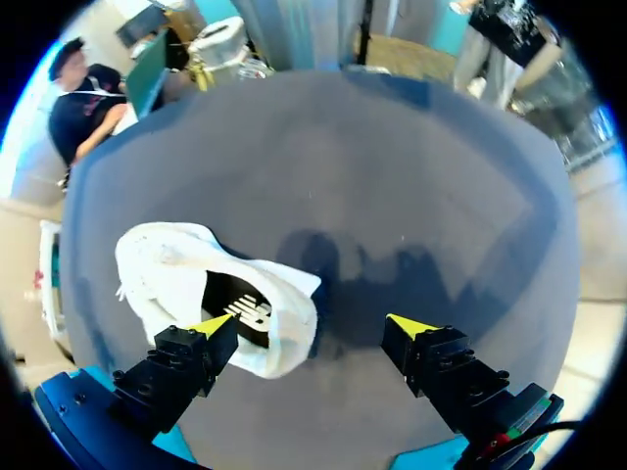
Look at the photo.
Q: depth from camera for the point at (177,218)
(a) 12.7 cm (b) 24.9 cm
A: (b) 24.9 cm
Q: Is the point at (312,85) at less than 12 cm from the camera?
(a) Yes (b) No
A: (b) No
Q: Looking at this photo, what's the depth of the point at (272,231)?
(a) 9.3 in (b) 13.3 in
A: (a) 9.3 in
